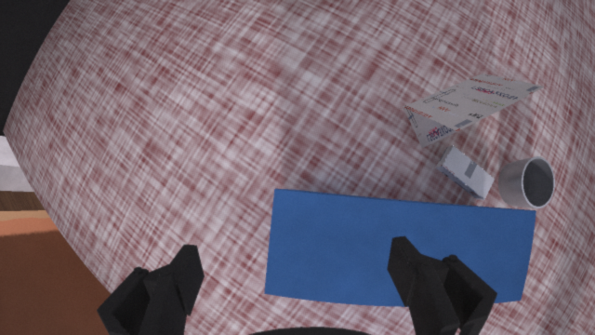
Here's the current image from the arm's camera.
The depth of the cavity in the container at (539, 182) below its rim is 0.043 meters.
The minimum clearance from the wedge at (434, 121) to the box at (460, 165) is 0.010 meters.
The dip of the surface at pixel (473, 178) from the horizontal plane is 0 deg.
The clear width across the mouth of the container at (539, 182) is 0.048 meters.
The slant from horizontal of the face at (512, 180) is 89 deg.
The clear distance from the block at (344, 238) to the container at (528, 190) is 0.036 meters.
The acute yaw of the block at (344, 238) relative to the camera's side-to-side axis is 6 deg.
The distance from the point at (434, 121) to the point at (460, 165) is 0.065 meters.
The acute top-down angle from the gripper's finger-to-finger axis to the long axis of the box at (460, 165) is 36 deg.
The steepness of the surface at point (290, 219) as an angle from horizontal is 0 deg.
